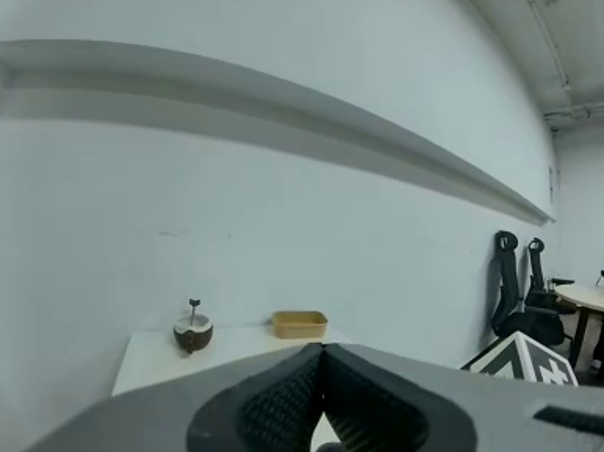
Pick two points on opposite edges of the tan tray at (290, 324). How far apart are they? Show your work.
Actual size ≈ 16.2 cm
Edges: (274, 325), (326, 325)
Size in pixels = 326 − 274 = 52 px
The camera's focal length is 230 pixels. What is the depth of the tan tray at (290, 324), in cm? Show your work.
Depth = focal length × actual size / size in pixels = 230 × 16.2 / 52 = 71.7 cm
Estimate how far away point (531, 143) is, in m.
2.210
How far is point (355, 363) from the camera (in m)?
0.083
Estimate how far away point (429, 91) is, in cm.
100.7
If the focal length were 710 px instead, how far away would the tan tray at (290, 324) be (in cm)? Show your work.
Depth = focal length × actual size / size in pixels = 710 × 16.2 / 52 = 221.2 cm
